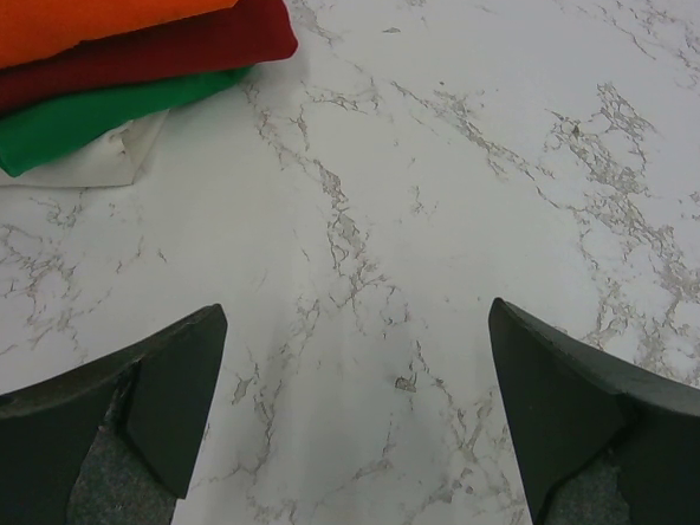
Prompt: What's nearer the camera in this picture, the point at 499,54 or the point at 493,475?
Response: The point at 493,475

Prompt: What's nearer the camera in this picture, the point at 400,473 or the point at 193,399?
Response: The point at 193,399

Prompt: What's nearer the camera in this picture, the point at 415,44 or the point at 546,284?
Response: The point at 546,284

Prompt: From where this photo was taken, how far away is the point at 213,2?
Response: About 20.7 cm

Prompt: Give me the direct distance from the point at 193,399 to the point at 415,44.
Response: About 28.6 cm

